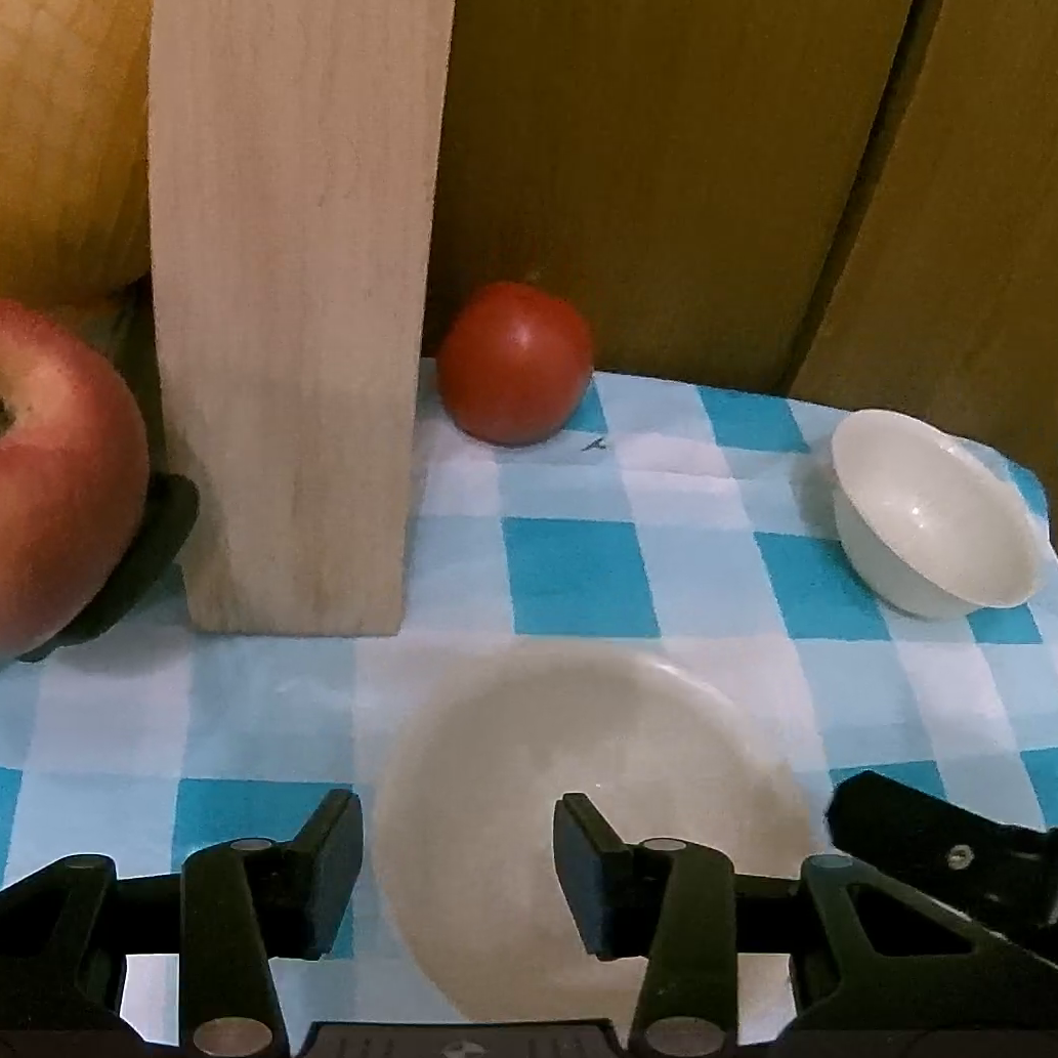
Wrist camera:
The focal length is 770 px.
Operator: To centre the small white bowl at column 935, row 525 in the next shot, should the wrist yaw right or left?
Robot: right
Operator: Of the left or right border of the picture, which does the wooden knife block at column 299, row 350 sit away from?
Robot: right
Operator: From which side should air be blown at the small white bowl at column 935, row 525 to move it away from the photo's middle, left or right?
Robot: left
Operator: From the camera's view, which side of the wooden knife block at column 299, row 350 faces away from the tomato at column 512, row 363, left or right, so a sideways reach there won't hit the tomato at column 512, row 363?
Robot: left
